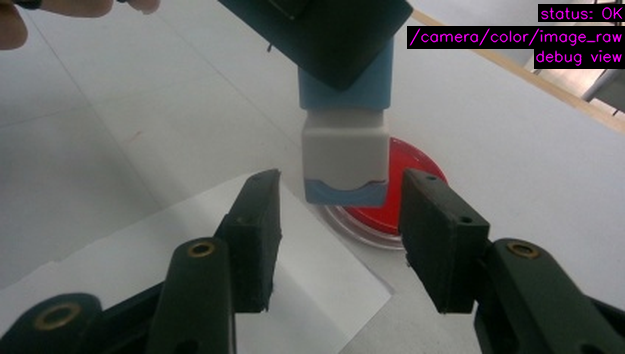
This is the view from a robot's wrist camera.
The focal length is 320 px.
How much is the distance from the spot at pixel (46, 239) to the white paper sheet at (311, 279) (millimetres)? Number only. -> 119
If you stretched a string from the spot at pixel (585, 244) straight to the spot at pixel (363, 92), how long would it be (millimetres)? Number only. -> 216
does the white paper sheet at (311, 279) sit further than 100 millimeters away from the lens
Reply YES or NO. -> YES
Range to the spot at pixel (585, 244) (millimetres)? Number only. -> 204
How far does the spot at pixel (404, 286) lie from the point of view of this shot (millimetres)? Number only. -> 158
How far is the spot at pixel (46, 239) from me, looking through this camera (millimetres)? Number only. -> 140
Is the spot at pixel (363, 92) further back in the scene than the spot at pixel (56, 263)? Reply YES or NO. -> NO
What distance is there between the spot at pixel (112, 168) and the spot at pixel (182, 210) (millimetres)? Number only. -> 47
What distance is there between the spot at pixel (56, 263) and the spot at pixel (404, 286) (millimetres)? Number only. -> 157
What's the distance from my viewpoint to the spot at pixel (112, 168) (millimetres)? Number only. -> 170
